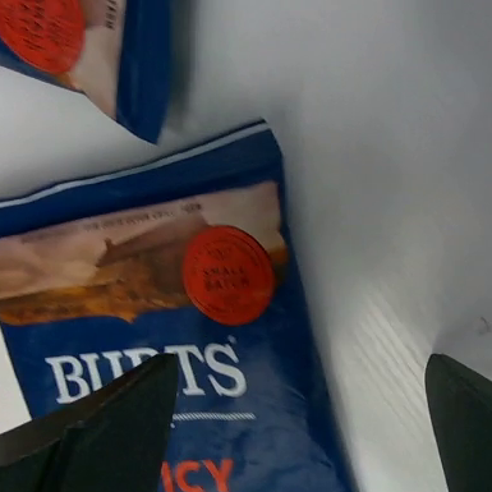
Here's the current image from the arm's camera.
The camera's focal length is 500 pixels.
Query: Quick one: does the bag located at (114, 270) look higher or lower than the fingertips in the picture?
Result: higher
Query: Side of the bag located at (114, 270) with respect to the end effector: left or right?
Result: left
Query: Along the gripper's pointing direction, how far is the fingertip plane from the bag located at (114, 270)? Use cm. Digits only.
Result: 3.1
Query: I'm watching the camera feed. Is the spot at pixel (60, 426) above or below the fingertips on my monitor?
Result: below
